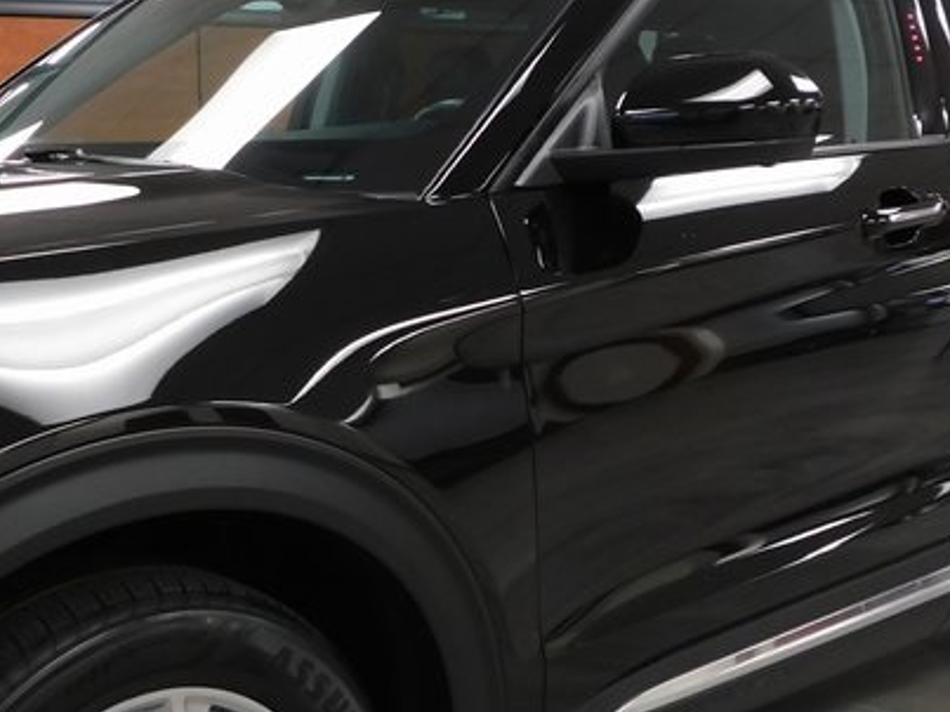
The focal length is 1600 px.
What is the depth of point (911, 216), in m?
2.562
